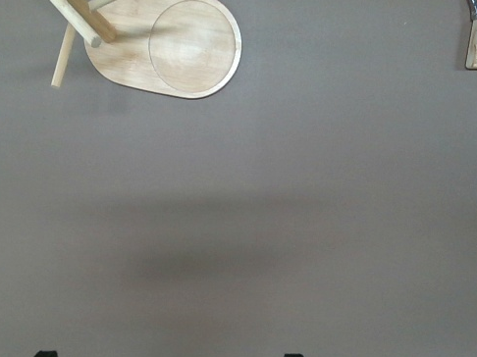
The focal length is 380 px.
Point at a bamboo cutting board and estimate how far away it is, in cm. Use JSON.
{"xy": [177, 47], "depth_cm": 52.1}
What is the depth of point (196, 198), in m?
0.58
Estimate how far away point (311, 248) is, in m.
0.60
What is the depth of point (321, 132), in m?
0.55
